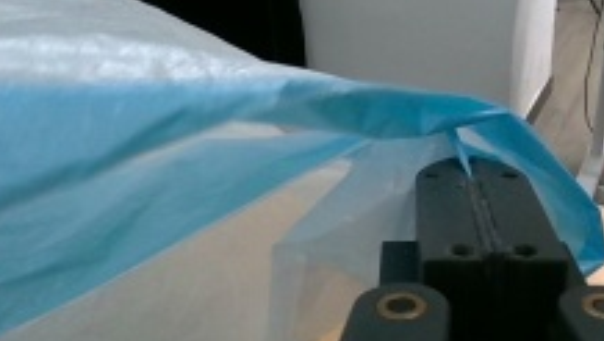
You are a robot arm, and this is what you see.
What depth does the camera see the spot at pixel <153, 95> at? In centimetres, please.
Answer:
about 14.0 centimetres
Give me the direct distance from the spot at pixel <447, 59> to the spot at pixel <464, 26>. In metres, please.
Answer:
about 0.117 metres
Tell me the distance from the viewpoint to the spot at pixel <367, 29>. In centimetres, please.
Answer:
about 191.0 centimetres
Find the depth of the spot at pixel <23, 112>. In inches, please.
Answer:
about 5.6 inches
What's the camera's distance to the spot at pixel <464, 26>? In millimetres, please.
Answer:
about 1766 millimetres
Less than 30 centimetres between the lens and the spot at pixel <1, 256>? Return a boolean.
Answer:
true
